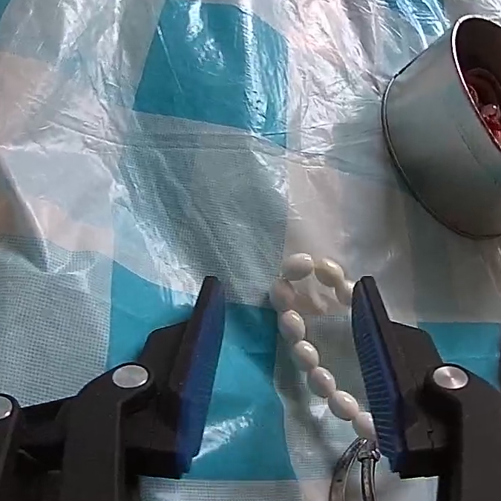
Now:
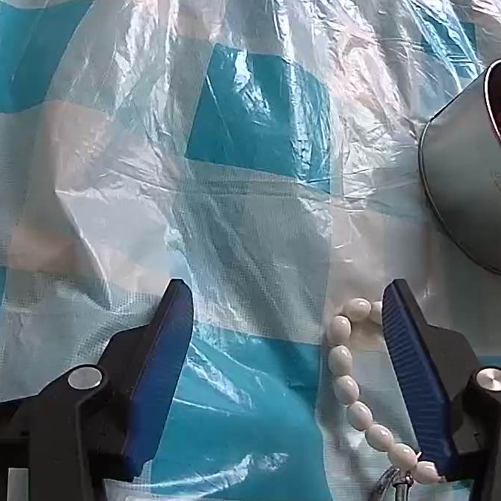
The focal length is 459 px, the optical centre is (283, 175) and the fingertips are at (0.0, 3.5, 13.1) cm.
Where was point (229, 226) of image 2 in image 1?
[178, 182]
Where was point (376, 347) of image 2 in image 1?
[336, 309]
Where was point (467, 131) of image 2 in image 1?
[433, 87]
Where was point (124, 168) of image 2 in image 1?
[67, 121]
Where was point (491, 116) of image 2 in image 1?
[459, 71]
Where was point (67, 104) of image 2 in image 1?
[8, 55]
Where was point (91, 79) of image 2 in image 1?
[35, 29]
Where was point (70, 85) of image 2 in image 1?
[12, 36]
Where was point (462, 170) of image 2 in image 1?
[428, 127]
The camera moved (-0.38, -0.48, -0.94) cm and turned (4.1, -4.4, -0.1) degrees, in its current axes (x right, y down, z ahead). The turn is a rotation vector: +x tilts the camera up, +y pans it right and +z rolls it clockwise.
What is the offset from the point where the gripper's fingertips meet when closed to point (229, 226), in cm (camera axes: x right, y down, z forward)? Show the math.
In image 1: (178, 182)
Lens distortion: too large to triangulate
Depth: about 15.0 cm
Right of the camera = (x - centre x) * depth / focal length = (229 - 283) * 15.0 / 459 = -1.8 cm
Down from the camera = (y - centre y) * depth / focal length = (226 - 175) * 15.0 / 459 = 1.7 cm
From the fingertips = (right, down, depth) - fingertips = (-1.8, 1.7, 15.0) - (0.0, 3.5, 13.1) = (-1.8, -1.8, 1.9) cm
If I closed now, would that point be between the fingertips? no
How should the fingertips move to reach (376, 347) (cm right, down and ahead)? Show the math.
In image 1: (336, 309)
Lens distortion: too large to triangulate
Depth: about 14.9 cm
Right of the camera: about 3.2 cm
Down from the camera: about 6.0 cm
From the fingertips = (right, down, depth) - fingertips = (3.2, 6.0, 14.9) - (0.0, 3.5, 13.1) = (3.2, 2.5, 1.8) cm
If I closed now, would that point be between the fingertips? no
